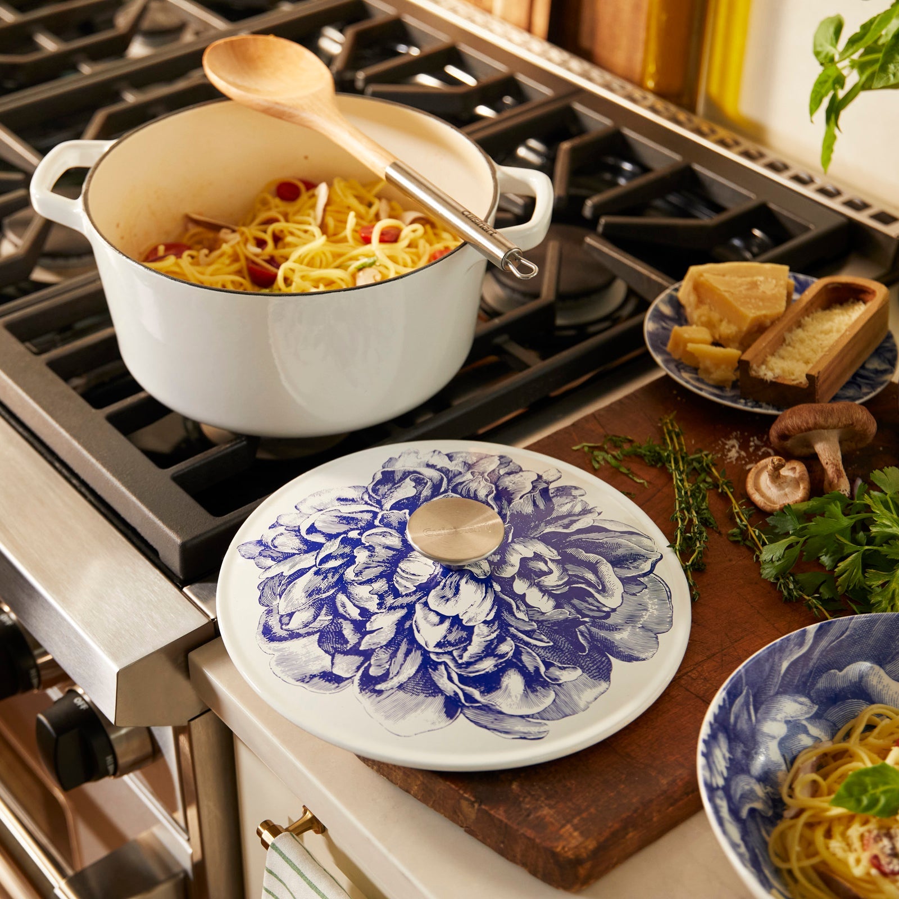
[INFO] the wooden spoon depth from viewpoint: 1.020 m.
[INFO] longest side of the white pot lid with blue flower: 0.245 m.
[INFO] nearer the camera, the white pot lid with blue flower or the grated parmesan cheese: The white pot lid with blue flower.
